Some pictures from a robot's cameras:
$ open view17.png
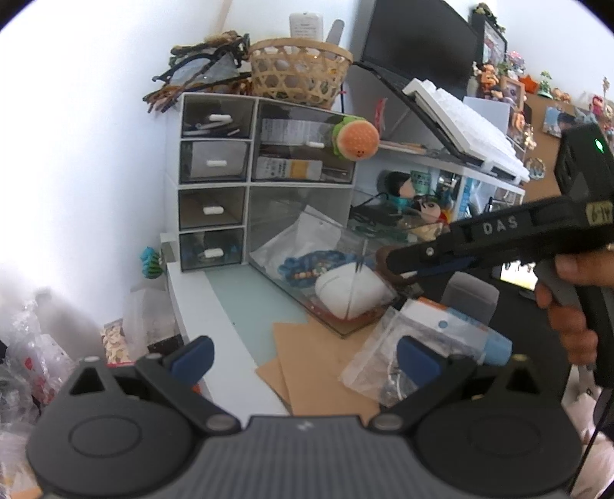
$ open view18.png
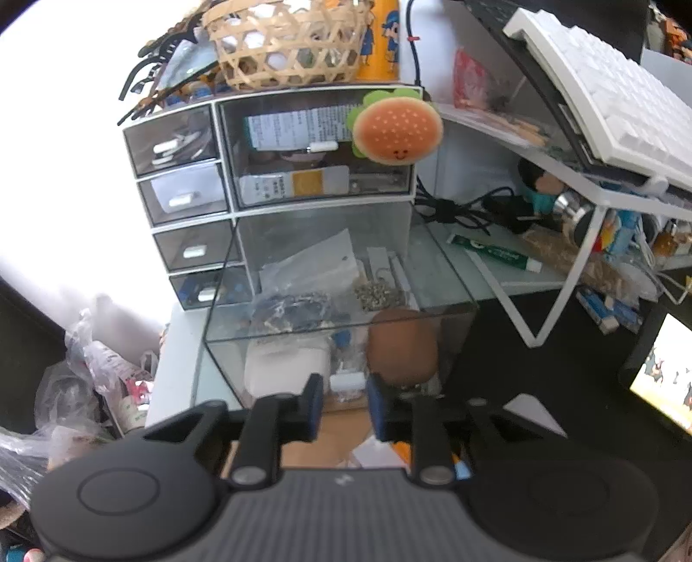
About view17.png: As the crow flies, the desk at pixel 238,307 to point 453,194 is 28.9 cm.
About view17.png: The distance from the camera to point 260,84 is 24.9 cm.
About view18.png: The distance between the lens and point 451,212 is 37.4 cm.
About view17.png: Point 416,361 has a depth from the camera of 10.8 cm.
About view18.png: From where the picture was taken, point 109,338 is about 49.1 cm away.
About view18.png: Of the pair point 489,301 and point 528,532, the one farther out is point 489,301.
